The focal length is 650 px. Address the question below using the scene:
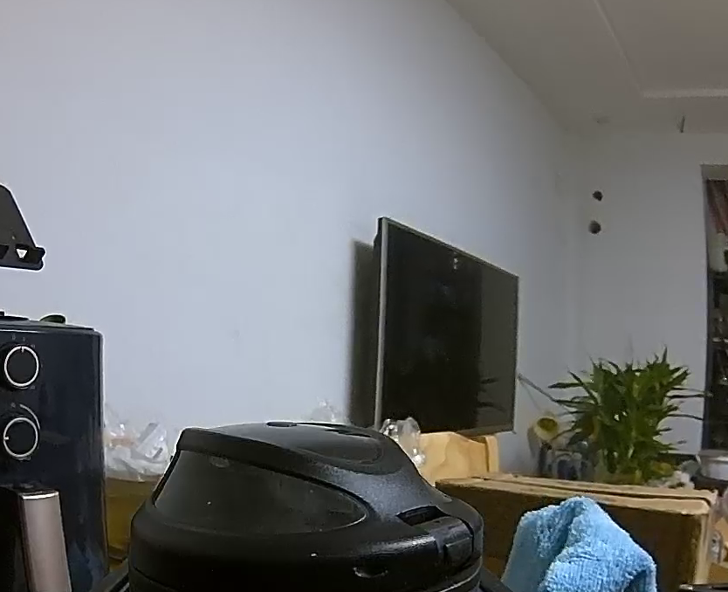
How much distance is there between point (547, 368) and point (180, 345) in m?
2.02

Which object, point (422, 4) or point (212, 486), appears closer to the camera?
point (212, 486)

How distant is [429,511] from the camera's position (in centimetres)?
10.0

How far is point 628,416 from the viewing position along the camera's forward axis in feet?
6.20

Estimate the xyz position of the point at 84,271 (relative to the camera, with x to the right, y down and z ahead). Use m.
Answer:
(-0.450, -0.052, 0.992)

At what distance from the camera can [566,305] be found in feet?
10.02

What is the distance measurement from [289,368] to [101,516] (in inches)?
34.40

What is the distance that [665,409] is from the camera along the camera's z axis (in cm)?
190.0

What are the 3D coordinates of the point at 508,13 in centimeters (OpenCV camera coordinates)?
(54.1, -105.6, 220.6)

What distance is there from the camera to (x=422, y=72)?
6.468 ft

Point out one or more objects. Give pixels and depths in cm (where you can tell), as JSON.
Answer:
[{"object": "black water bottle", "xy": [304, 577]}, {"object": "cloth", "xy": [581, 553], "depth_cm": 23.8}]

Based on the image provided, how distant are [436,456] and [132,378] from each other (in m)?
0.54

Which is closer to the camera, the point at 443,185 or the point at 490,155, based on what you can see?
the point at 443,185

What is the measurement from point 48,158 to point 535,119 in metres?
2.33

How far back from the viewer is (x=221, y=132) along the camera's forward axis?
4.151 feet

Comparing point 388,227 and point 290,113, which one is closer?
point 290,113

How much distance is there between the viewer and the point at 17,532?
404mm

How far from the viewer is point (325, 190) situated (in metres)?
1.54
